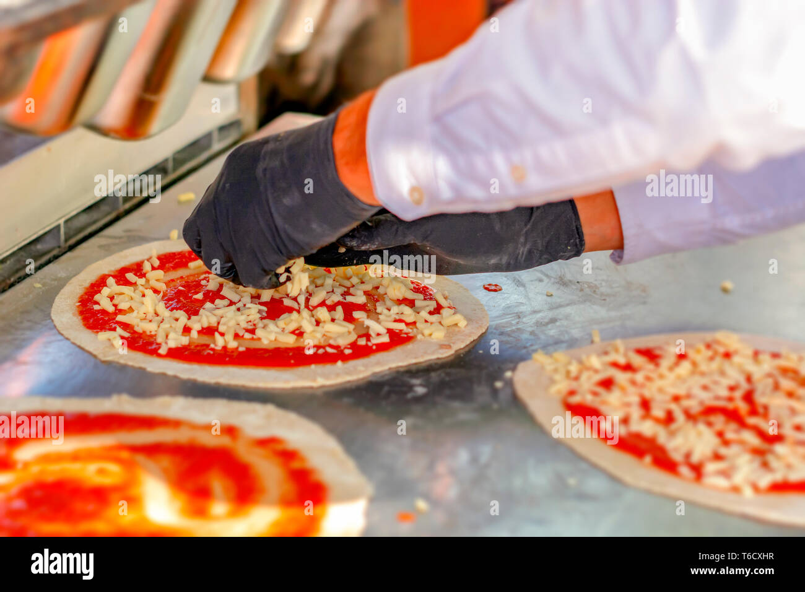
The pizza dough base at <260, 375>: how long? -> 0.31 meters
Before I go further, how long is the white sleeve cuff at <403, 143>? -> 0.10 meters
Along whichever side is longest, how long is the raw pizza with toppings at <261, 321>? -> 0.33 meters
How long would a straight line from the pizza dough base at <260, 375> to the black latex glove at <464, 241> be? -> 0.19 meters
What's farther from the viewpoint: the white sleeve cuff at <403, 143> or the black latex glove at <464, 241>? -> the black latex glove
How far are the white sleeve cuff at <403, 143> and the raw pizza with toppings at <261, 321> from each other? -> 0.21 meters
